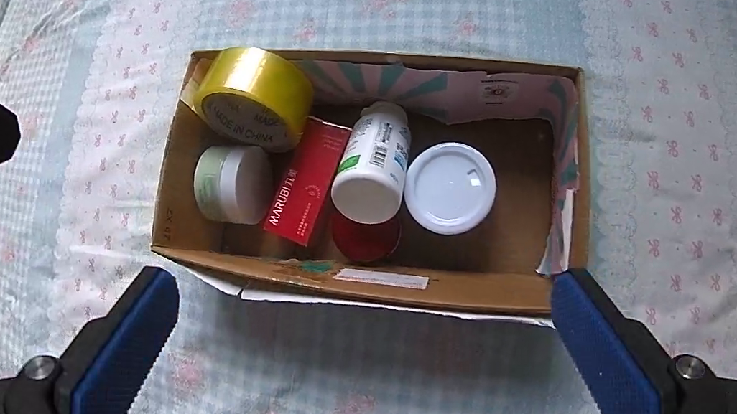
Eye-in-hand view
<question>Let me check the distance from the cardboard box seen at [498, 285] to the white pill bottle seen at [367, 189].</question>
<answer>0.120 meters</answer>
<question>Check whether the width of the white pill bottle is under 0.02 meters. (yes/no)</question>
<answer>no</answer>
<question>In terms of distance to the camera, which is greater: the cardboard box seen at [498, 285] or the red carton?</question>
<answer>the red carton</answer>
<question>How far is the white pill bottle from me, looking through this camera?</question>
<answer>0.304 meters</answer>
